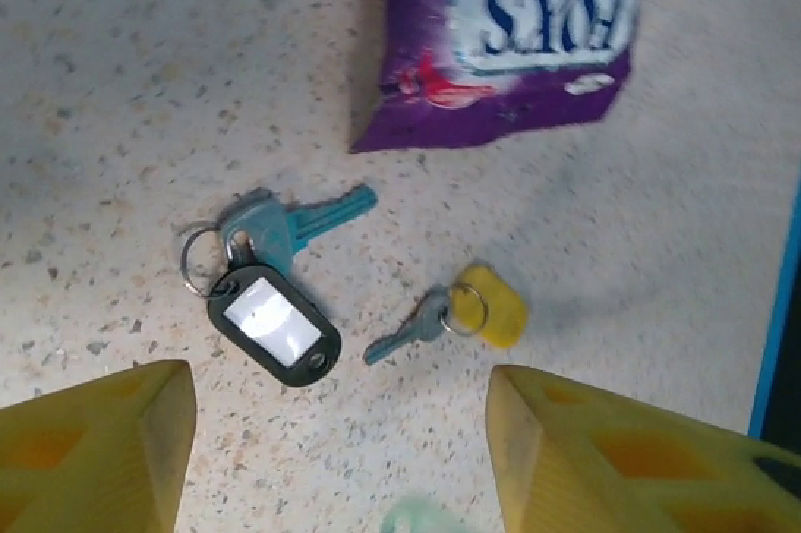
From the camera's view, does the yellow tag @ <486, 305> add to the count of things on the gripper's right side?

Yes.

If the aim is to nudge the black tag @ <274, 324> so it ends up nearer the yellow tag @ <486, 305>, should the gripper contact the black tag @ <274, 324> on its left or right side from the camera's perspective?

Left.

